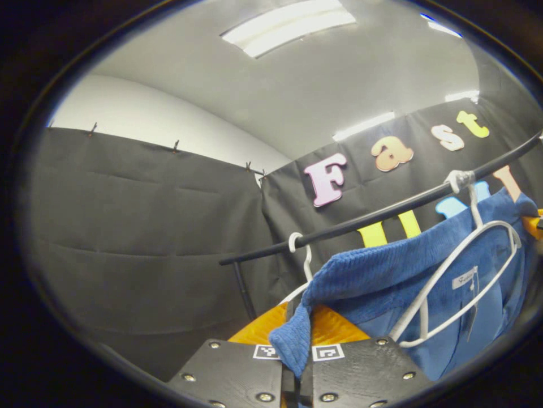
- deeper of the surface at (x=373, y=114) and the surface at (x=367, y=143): The surface at (x=373, y=114)
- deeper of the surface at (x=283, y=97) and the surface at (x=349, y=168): The surface at (x=283, y=97)
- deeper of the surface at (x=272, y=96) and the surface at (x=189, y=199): The surface at (x=272, y=96)
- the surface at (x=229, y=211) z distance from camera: 42.0 inches
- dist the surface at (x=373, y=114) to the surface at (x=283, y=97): 54.4 inches
